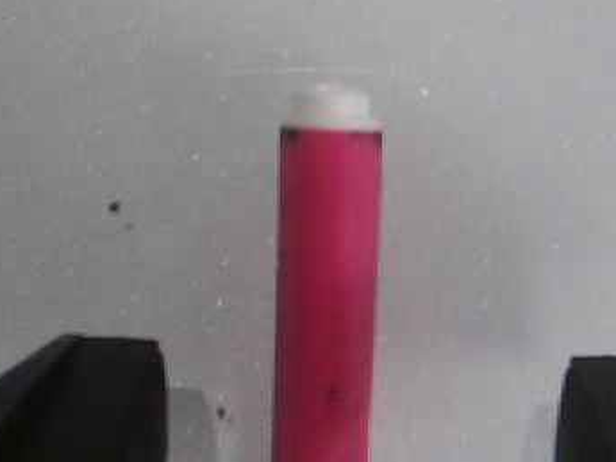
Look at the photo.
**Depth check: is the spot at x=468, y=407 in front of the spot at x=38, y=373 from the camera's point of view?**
No.

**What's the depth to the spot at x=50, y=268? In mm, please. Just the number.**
148

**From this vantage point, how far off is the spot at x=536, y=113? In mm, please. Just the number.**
141

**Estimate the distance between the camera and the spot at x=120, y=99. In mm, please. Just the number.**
144

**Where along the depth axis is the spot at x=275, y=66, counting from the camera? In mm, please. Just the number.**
142

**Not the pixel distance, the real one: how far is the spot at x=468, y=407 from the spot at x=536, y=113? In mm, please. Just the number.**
51

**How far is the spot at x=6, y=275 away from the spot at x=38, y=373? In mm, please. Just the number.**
53

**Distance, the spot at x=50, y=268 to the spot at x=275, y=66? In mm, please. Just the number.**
50

